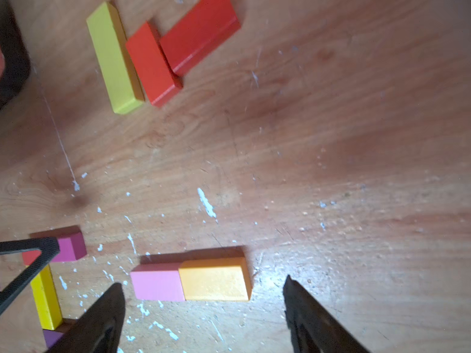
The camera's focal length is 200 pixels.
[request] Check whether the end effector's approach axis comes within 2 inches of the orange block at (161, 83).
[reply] No.
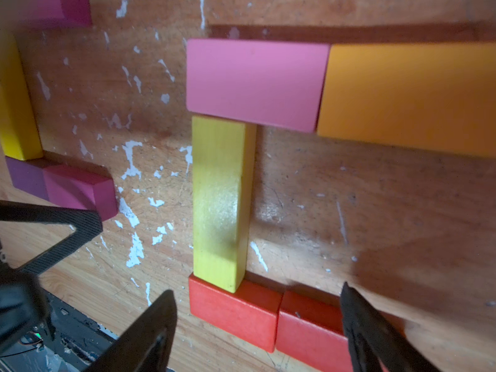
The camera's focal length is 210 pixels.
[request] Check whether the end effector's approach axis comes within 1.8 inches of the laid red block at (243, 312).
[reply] Yes.
